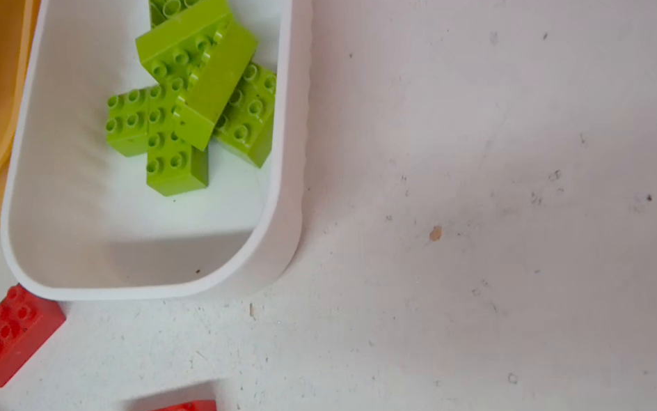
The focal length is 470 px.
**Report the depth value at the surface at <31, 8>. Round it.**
12 inches

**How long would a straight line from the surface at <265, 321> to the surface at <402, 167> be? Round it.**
4 inches

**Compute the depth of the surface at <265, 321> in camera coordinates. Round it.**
10 inches

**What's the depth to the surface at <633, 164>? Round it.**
9 inches

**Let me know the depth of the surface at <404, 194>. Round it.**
10 inches

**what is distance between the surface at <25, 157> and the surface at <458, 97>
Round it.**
10 inches

